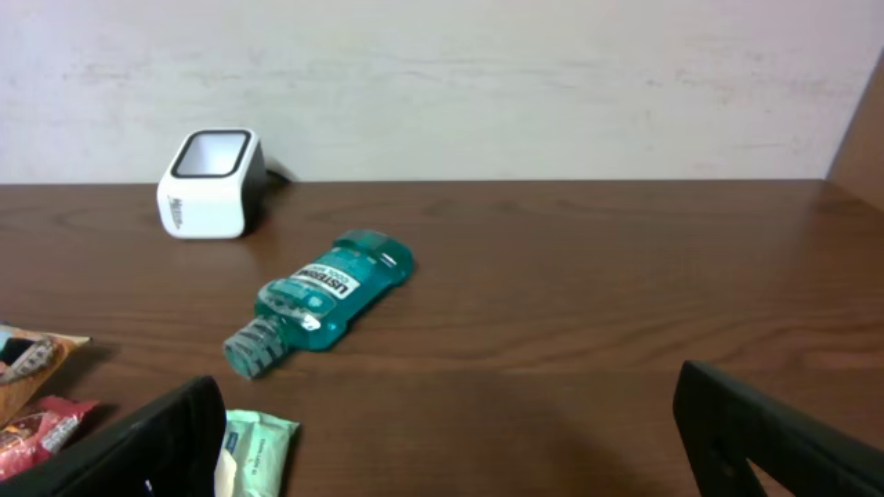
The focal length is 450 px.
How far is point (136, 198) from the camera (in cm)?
56.7
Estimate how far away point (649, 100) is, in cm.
55.4
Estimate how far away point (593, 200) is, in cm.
57.0
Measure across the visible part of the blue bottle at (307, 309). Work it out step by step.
True span ≈ 17.8 cm
Opposite edges: (228, 361), (405, 246)
Span in the image = √((405 - 228)² + (361 - 246)²) = 211 px
